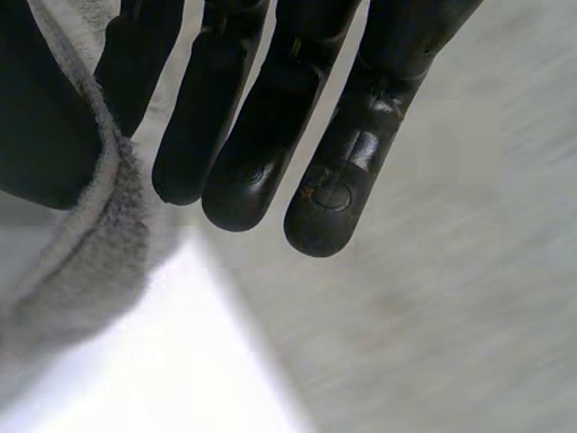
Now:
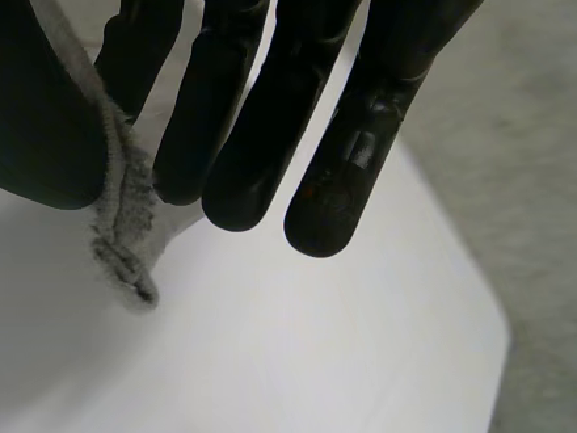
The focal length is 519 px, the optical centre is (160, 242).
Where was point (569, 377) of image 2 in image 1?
out of view
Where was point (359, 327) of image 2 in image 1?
out of view
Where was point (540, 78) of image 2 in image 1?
[379, 300]
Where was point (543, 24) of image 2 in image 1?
[377, 250]
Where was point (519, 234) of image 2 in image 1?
out of view
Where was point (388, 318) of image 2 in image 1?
out of view
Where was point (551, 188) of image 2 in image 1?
[394, 410]
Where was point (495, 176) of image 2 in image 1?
[342, 393]
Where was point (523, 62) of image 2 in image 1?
[363, 283]
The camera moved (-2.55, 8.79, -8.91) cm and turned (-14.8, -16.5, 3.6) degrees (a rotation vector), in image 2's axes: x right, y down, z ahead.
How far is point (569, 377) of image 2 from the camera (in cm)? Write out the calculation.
Match in image 1: out of view, so can't triangulate
Depth by eye ≈ 65.0 cm
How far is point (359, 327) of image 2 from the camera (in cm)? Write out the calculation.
Match in image 1: out of view, so can't triangulate
Depth by eye ≈ 41.7 cm
